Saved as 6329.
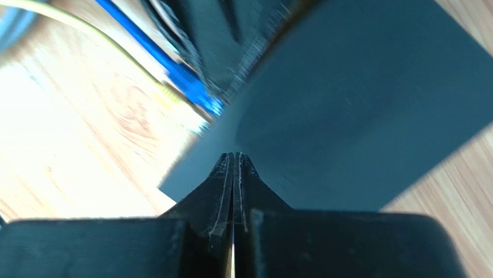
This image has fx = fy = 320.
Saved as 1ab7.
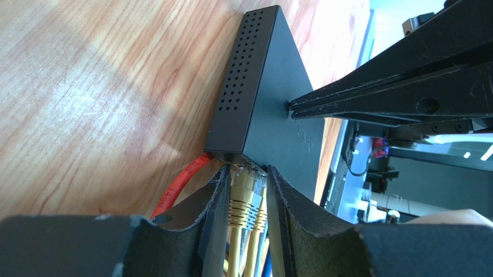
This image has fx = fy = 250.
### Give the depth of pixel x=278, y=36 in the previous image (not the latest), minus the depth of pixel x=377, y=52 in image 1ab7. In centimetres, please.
-60.3 cm.

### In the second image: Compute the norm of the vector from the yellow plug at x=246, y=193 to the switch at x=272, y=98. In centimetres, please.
5.8 cm.

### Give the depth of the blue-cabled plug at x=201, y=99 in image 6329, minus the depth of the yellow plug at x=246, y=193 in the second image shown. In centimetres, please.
2.9 cm.

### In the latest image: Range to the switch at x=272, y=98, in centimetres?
15.1 cm.

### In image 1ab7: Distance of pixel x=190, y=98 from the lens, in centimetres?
13.6 cm.

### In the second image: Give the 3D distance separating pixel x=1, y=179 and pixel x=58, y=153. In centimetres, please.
1.6 cm.

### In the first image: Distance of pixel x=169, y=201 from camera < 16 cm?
No.

